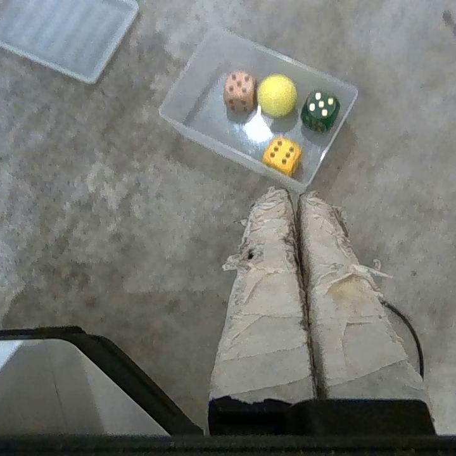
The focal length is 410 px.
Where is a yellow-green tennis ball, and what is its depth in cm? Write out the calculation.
Location: (275, 90)
Edge pixels: (277, 74), (277, 117)
Size in pixels = 117 - 74 = 43 px
Physical size ~ 6.7 cm
Distance = focal length * physical size / size in pixels = 410 * 6.7 / 43 = 63.9 cm
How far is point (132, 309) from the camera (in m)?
0.65
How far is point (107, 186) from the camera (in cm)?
69.5
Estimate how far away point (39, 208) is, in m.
0.70
